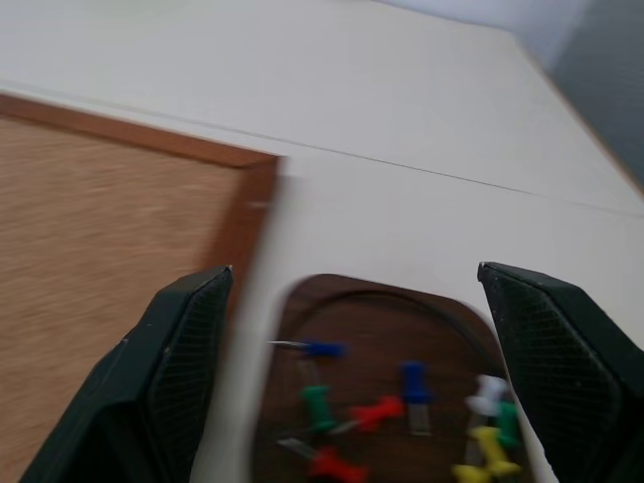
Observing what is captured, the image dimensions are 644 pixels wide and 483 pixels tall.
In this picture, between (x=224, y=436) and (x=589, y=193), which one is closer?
(x=224, y=436)

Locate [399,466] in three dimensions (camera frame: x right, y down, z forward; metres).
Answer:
(0.026, 0.070, 0.122)

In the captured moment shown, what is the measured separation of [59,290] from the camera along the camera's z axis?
13.4 cm

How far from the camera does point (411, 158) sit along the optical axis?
266 mm

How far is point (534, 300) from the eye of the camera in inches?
3.06

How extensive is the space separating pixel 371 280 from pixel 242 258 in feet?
0.19

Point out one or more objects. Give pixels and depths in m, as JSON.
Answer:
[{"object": "dark red-brown tray", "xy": [374, 326], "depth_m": 0.156}]

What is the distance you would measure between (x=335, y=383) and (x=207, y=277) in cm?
7.0

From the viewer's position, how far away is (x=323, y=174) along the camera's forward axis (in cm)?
23.2

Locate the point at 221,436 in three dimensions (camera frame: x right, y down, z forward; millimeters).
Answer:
(-28, 60, 120)

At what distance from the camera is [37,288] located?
0.13 m

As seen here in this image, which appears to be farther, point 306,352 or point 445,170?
point 445,170

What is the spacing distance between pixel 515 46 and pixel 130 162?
53.3cm

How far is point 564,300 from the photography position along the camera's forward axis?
0.07m

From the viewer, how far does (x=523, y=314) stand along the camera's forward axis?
3.24 inches

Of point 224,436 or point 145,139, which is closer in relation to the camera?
point 224,436

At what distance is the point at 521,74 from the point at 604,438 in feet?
1.57

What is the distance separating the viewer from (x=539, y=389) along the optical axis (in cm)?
7.6
